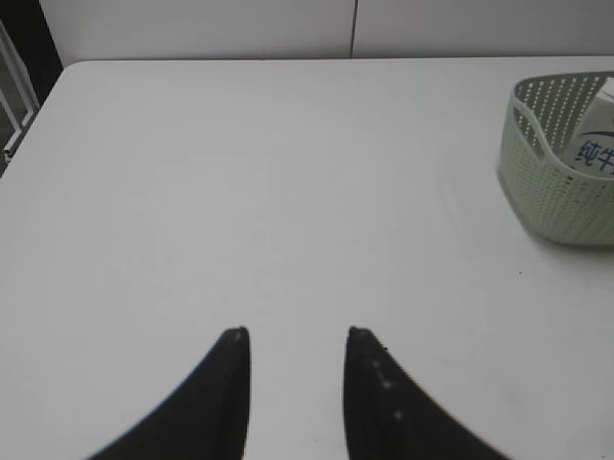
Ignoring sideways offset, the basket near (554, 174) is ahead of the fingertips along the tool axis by 10 in.
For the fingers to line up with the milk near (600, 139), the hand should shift 10 in right.
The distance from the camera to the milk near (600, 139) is 17 in.
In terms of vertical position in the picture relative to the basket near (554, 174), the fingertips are further down.
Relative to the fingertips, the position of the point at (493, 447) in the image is lower.
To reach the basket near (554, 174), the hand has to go right.
